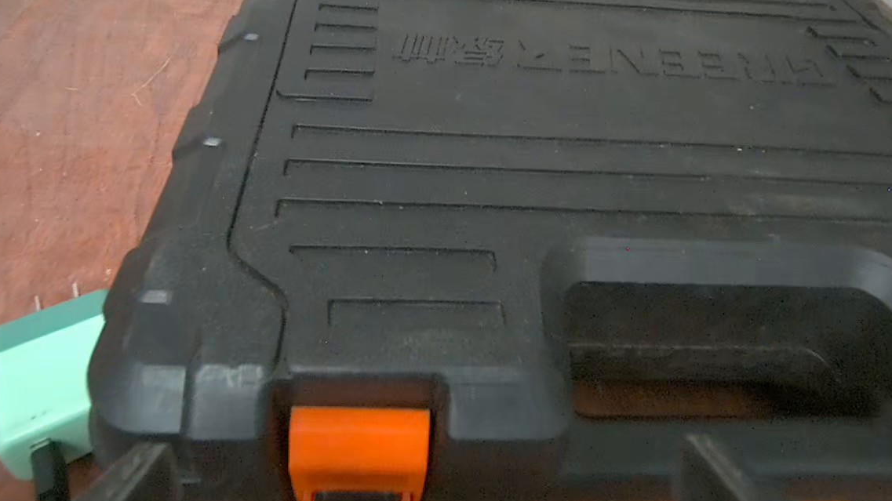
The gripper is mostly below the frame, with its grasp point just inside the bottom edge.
Q1. How far across, left or right, is the black case at (596, 158) from the jaws?
(1) 57 mm left
(2) 57 mm right
A1. (2) 57 mm right

Q2. Relative to the claw's center line in the wrist camera, how far up or down is the black case at (596, 158)?
A2. 9 mm up

Q3. I need to know whether the green adapter at (42, 386) is less than 300 mm from the hand's fingertips.
(1) No
(2) Yes
A3. (2) Yes

Q4. What's the forward offset of the black case at (596, 158) from the fingertips along the tool axis?
(1) 57 mm
(2) 107 mm
A4. (2) 107 mm

